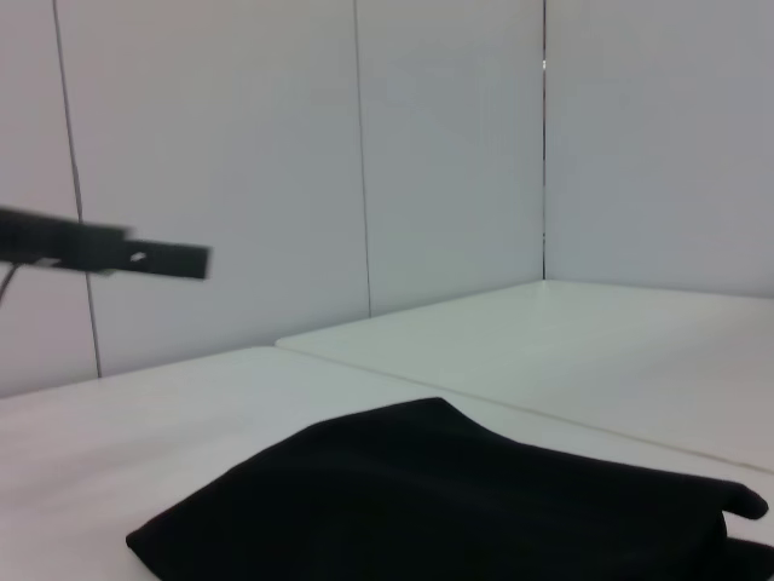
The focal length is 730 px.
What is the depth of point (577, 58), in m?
1.197
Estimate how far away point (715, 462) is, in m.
0.494
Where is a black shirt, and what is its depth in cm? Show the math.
Position in the image: (458, 502)
Edge pixels: (200, 489), (749, 489)
Apparent size = 749 - 200 = 549 px
True size ~ 32.8 cm
Depth = focal length * true size / apparent size = 730 * 32.8 / 549 = 43.6 cm
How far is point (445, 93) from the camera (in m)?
1.117
